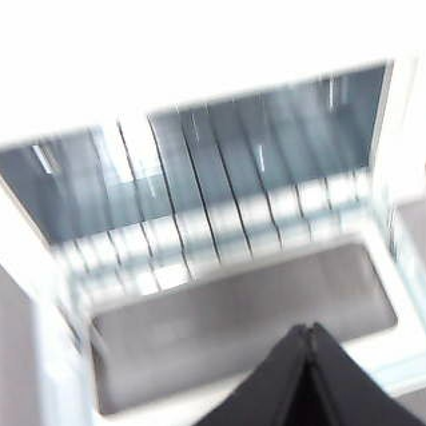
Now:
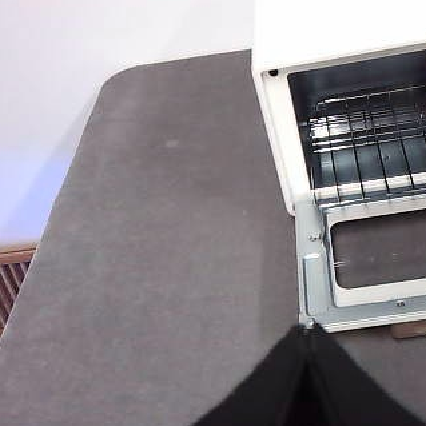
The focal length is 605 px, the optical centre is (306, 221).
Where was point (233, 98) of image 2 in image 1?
out of view
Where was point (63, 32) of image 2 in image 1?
out of view
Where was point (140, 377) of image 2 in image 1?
out of view
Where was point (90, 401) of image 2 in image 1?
out of view
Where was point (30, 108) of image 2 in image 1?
out of view
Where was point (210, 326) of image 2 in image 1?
out of view
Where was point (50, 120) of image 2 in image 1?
out of view
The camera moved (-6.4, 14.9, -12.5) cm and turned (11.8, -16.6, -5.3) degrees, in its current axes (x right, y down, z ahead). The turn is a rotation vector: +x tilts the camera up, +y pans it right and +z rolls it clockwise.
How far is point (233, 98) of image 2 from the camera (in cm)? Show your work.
Same point in image 1: out of view, so can't triangulate
Depth by eye ≈ 84.1 cm
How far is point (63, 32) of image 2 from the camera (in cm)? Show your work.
Same point in image 1: out of view, so can't triangulate
Depth by eye ≈ 91.4 cm
